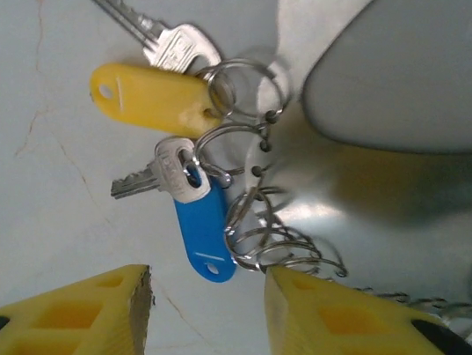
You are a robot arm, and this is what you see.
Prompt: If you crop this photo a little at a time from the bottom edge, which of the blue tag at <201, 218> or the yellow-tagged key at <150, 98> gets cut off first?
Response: the blue tag

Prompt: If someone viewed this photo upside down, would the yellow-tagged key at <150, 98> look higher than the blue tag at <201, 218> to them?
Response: no

